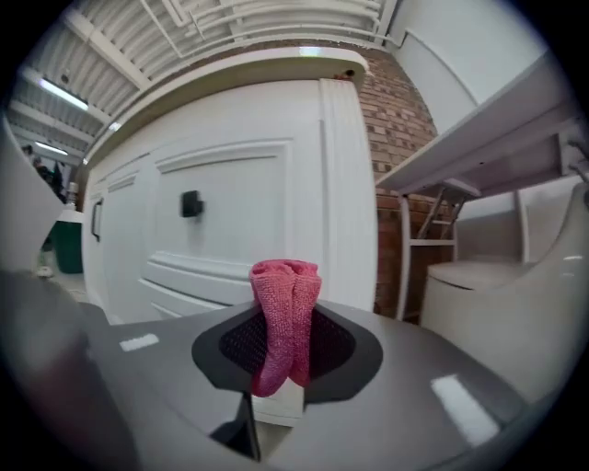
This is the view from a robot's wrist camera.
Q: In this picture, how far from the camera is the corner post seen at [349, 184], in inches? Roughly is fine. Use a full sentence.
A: Relative to the camera, the corner post seen at [349, 184] sits at a depth of 5 inches.
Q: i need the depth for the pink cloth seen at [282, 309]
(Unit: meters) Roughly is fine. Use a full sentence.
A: Looking through the camera, the pink cloth seen at [282, 309] is about 0.08 meters away.
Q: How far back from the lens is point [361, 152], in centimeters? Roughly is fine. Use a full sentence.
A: The z-distance from the camera to point [361, 152] is 13 centimeters.
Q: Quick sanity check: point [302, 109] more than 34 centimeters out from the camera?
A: no
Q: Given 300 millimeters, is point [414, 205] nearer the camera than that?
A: no
